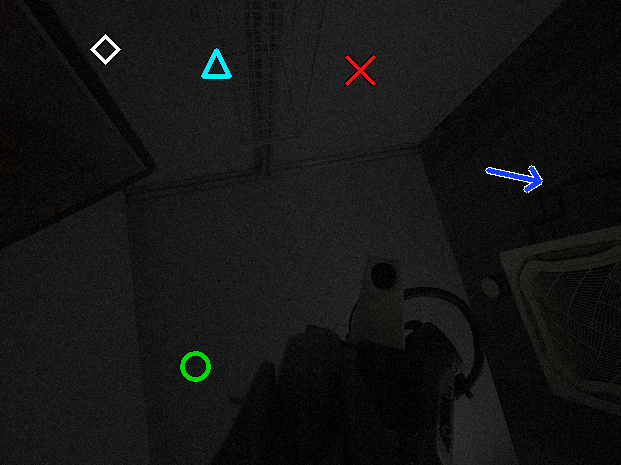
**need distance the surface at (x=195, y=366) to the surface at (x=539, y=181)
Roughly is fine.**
The surface at (x=195, y=366) and the surface at (x=539, y=181) sit about 2.86 meters from each other.

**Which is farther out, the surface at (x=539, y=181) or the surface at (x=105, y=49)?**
Of the two, the surface at (x=539, y=181) and the surface at (x=105, y=49), the farther is the surface at (x=539, y=181).

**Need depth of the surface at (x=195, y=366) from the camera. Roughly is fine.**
The camera sees the surface at (x=195, y=366) at a depth of 0.68 meters.

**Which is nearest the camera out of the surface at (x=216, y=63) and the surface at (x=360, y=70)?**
Checking the surface at (x=216, y=63) against the surface at (x=360, y=70), the one with less depth is the surface at (x=216, y=63).

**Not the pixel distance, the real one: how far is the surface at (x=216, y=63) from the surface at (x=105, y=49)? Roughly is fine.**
The Euclidean distance from the surface at (x=216, y=63) to the surface at (x=105, y=49) measures 0.15 meters.

